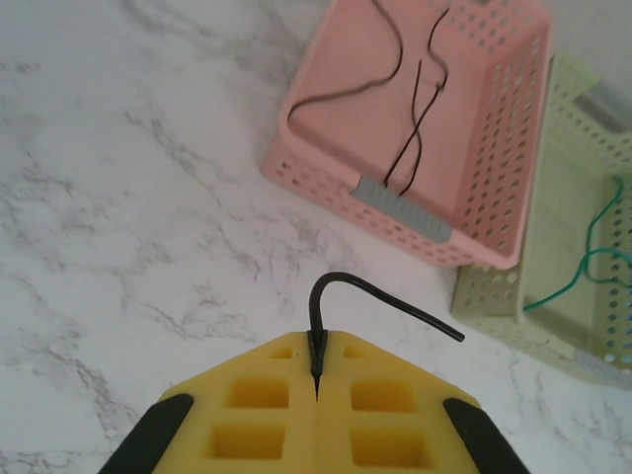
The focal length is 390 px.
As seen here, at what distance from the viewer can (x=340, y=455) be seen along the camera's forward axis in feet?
0.17

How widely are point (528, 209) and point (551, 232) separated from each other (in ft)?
0.52

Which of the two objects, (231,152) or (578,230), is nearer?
(231,152)

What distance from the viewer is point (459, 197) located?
387mm

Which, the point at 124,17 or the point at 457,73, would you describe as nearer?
the point at 124,17

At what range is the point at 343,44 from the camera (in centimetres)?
37.9

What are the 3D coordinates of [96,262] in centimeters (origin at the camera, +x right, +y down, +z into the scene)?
(-14.8, 1.8, 25.9)

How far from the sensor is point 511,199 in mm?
329

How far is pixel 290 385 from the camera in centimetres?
6.9

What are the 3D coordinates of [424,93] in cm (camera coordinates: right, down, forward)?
(11.7, -15.1, 40.7)

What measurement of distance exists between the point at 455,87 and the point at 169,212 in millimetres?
336

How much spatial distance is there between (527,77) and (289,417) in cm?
42.8

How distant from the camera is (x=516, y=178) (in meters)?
0.33

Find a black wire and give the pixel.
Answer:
(382, 296)

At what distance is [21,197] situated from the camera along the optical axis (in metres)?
0.25

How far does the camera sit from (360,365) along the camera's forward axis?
7.5cm

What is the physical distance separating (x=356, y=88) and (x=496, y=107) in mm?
152

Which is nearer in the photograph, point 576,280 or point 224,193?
point 224,193
